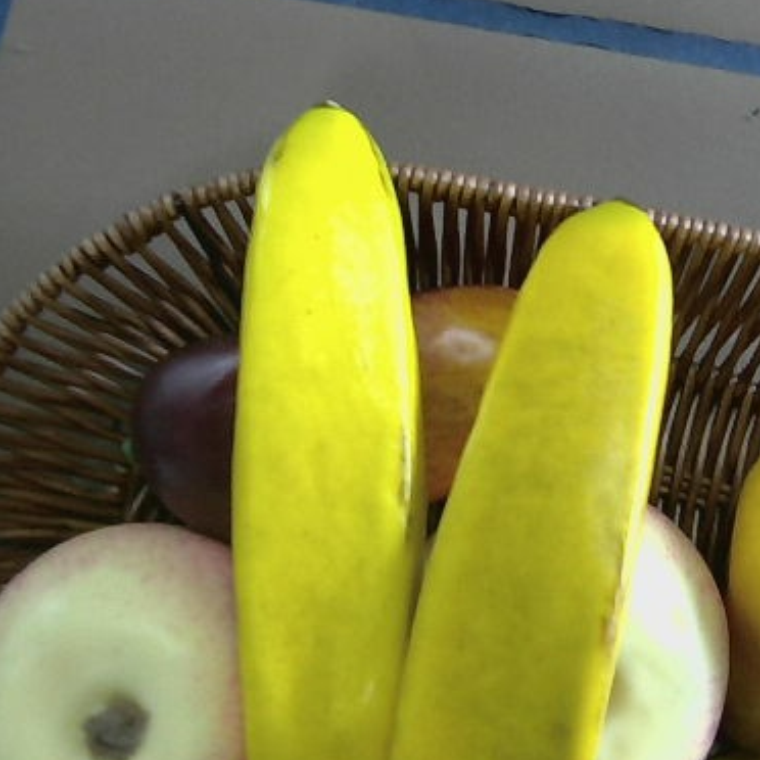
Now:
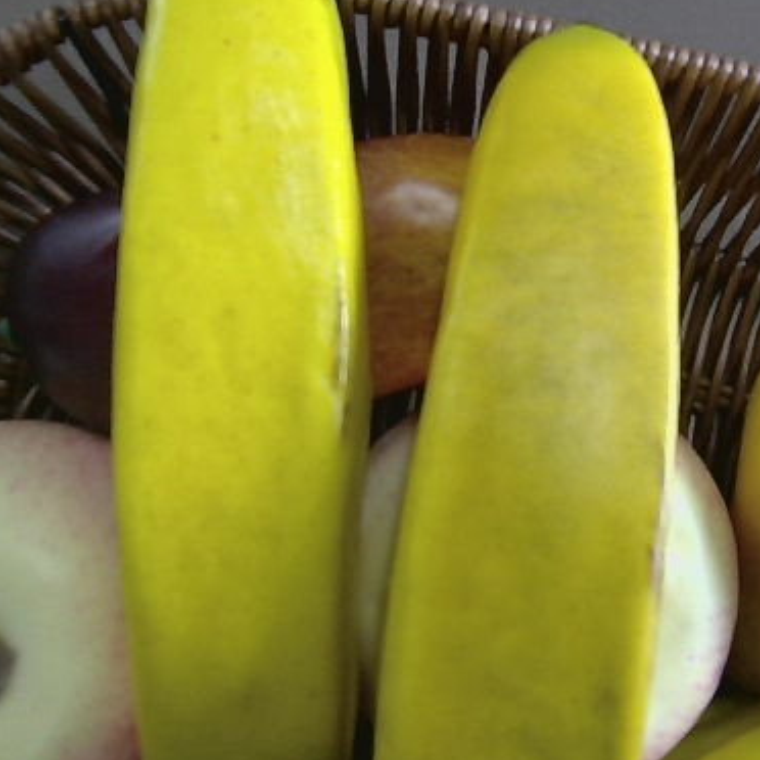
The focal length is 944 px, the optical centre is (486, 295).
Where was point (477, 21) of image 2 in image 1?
[506, 197]
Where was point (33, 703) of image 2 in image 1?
[162, 755]
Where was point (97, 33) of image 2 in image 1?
[204, 211]
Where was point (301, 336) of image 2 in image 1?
[375, 463]
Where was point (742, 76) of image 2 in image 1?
[722, 235]
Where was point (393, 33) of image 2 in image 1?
[439, 206]
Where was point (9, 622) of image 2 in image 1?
[143, 689]
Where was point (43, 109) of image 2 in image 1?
[159, 269]
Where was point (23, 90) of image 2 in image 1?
[144, 256]
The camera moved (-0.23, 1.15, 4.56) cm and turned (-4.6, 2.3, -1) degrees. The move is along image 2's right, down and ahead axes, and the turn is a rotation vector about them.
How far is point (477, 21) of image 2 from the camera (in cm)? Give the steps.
In image 1: (506, 197)
Lens distortion: small
Without the rotation = (506, 197) rotated by (4.6, -2.3, 1) degrees = (470, 120)
Disparity in y = 120 - 21 = 99 px
Pixels from centre = 120 - 295 = -175 px
Depth = (focal length · move down - pixels from centre · move ahead) / disparity = (944 · 1.15 - (-175) · 4.56) / 99 = (1085.6 - (-798)) / 99 = 1883.6 / 99 = 19.0 cm
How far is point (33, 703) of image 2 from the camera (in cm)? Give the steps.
In image 1: (162, 755)
Lens distortion: small
Without the rotation = (162, 755) rotated by (4.6, -2.3, 1) degrees = (124, 665)
Disparity in x = 124 - 33 = 91 px
Pixels from centre = 124 - 486 = -362 px
Depth = (focal length · move right - pixels from centre · move ahead) / disparity = (944 · (-0.23) - (-362) · 4.56) / 91 = (-217.12 - (-1650.72)) / 91 = 1433.6 / 91 = 15.8 cm
